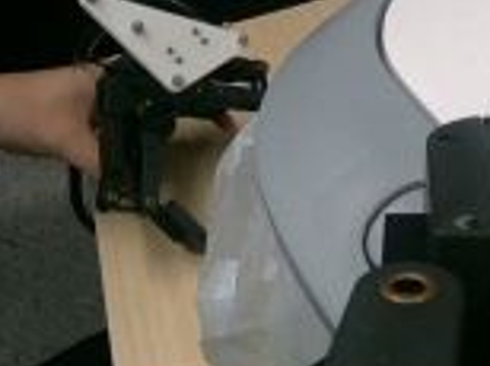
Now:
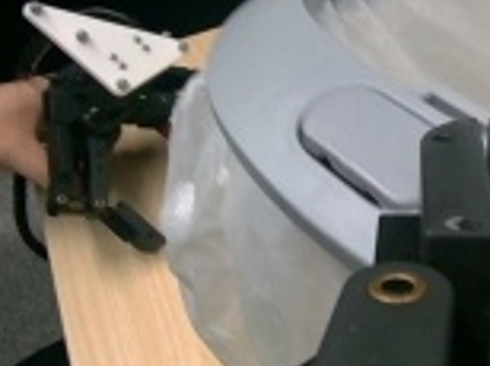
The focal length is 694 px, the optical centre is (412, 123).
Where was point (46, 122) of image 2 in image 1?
[99, 112]
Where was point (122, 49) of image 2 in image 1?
[179, 42]
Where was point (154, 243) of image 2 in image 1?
[205, 245]
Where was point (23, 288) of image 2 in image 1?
[83, 249]
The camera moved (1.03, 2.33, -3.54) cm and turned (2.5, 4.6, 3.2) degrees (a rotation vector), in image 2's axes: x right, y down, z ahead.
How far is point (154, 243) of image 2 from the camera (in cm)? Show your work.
Same point in image 1: (205, 245)
Lens distortion: small
With the camera's turn undone = (205, 245) rotated by (-2.5, -4.6, -3.2) degrees = (149, 294)
Disparity in y = 294 - 243 = 51 px
Pixels from centre = 294 - 123 = 171 px
Depth = (focal length · move down - pixels from centre · move ahead) / disparity = (694 · 2.33 - 171 · (-3.54)) / 51 = (1617.02 - (-605.34)) / 51 = 2222.36 / 51 = 43.6 cm
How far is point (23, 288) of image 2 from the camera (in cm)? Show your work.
Same point in image 1: (83, 249)
Lens distortion: small
With the camera's turn undone = (83, 249) rotated by (-2.5, -4.6, -3.2) degrees = (17, 307)
Disparity in y = 307 - 288 = 19 px
Pixels from centre = 307 - 123 = 184 px
Depth = (focal length · move down - pixels from centre · move ahead) / disparity = (694 · 2.33 - 184 · (-3.54)) / 19 = (1617.02 - (-651.36)) / 19 = 2268.38 / 19 = 119.4 cm
